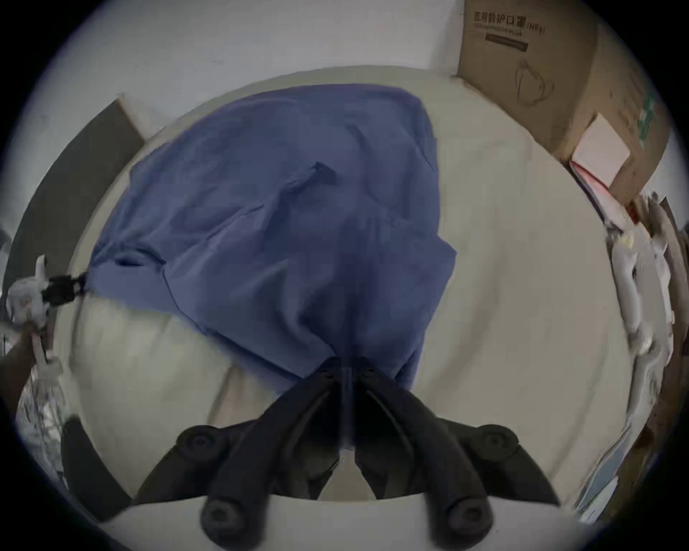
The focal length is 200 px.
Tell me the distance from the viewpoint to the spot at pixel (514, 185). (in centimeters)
16.6 centimeters
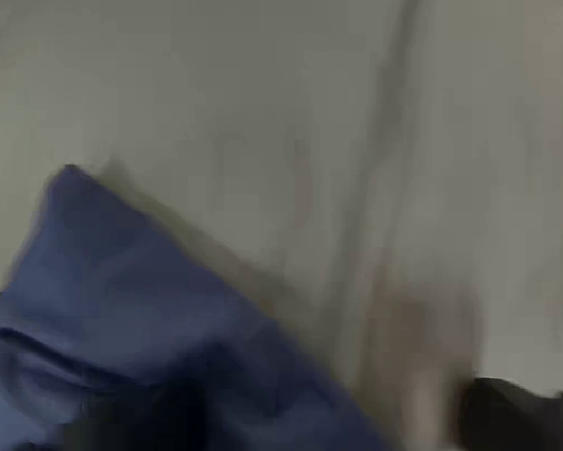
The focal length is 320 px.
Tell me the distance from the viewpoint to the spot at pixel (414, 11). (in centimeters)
12.2 centimeters
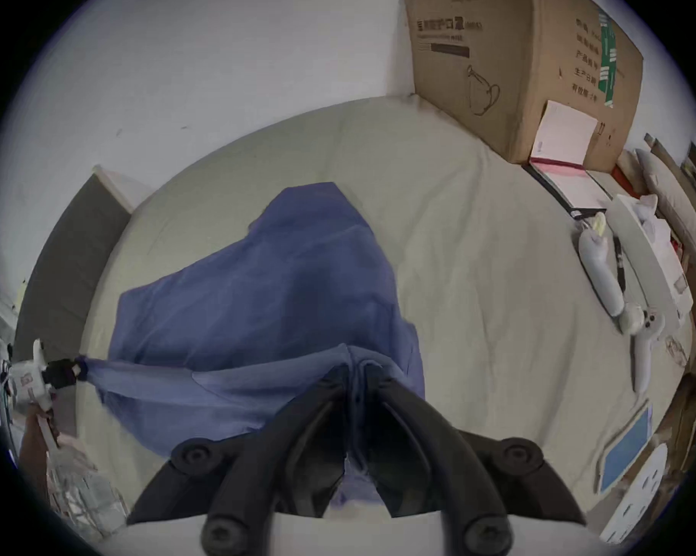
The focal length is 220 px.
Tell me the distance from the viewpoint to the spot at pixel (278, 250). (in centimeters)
28.3 centimeters
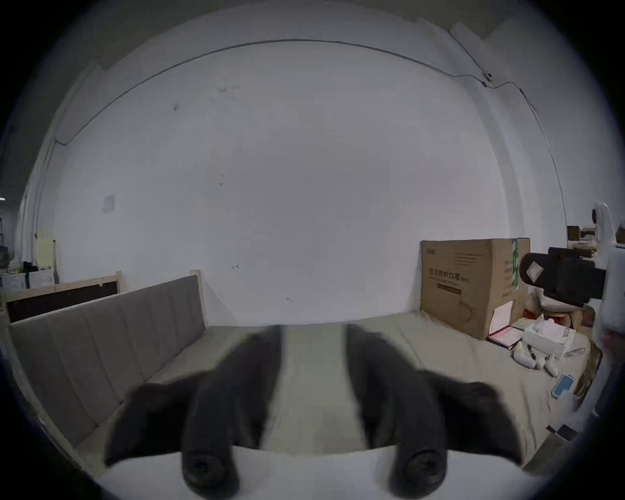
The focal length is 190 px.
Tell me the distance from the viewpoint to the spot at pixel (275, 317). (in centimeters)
111.1 centimeters
